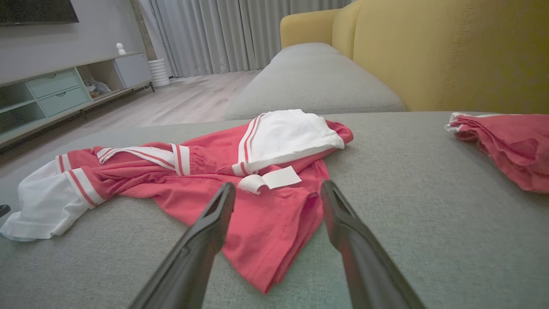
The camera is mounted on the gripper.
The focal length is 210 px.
camera to the spot at pixel (x=338, y=58) distance pls -> About 1148 millimeters
Need depth of the spot at pixel (x=159, y=69) from the camera. -> About 2938 millimeters
Guess how far the spot at pixel (x=230, y=36) is from the lens. -> About 3306 millimeters
From this vantage point, how far off is the spot at pixel (x=494, y=82)? -> About 441 millimeters
Which one is more in the foreground, the spot at pixel (x=224, y=132) or the spot at pixel (x=399, y=44)? -> The spot at pixel (x=224, y=132)
